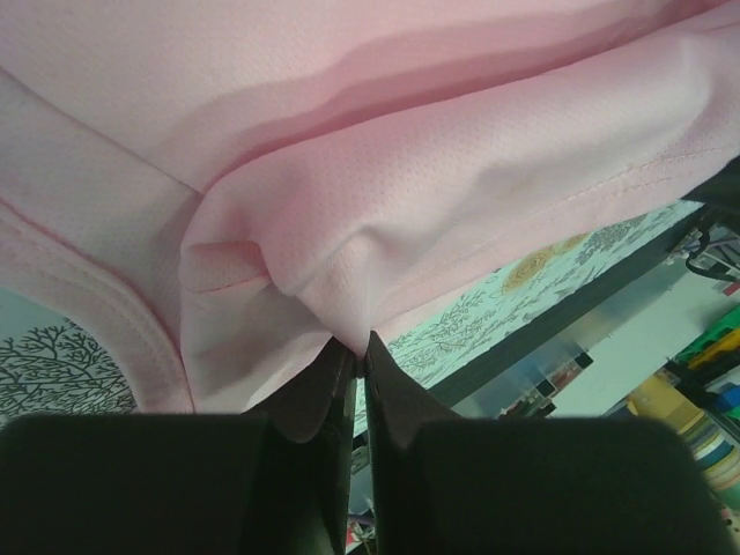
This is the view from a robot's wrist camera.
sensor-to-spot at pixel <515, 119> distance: 107 mm
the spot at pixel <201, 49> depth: 72 mm
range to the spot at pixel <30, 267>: 82 mm
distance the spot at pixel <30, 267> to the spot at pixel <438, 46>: 94 mm
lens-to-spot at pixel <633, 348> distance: 2384 mm
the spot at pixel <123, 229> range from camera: 88 mm
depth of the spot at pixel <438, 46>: 100 mm
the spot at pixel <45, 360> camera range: 102 mm
